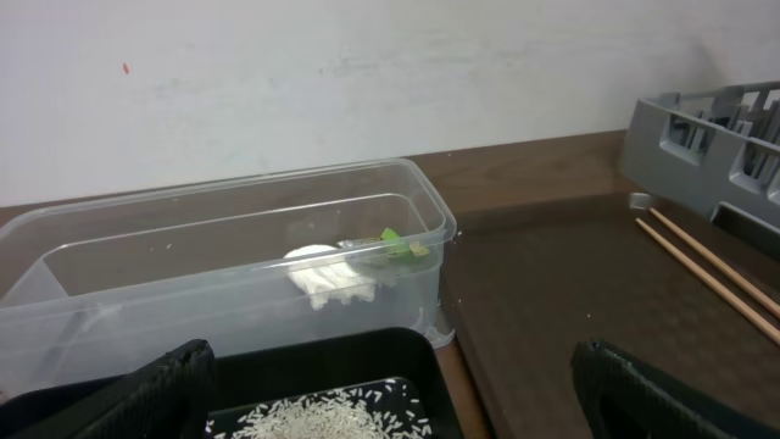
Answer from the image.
how far from the white tissue are the gripper tips right now
(in mm)
=> 168 millimeters
